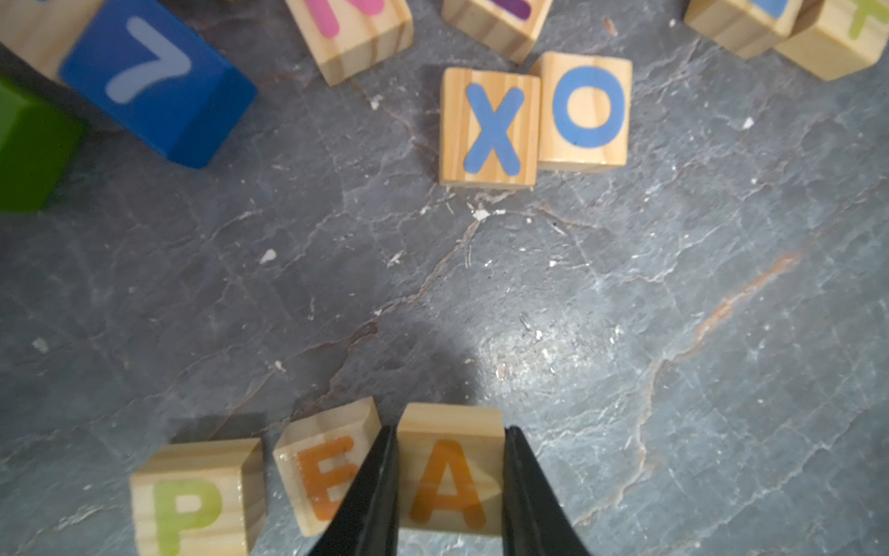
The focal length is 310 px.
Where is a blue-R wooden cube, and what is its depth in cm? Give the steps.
Location: (140, 64)
Endpoints: (124, 126), (194, 32)
Size in the image = √((194 - 124)² + (126 - 32)²) = 117 px
Real size ≈ 2.9 cm
Depth = focal length · real size / size in the image = 310 · 2.9 / 117 = 7.7 cm
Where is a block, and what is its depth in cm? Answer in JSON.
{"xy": [199, 485], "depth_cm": 9.1}
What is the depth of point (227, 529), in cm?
9.3
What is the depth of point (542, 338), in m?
0.117
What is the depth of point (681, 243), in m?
0.121
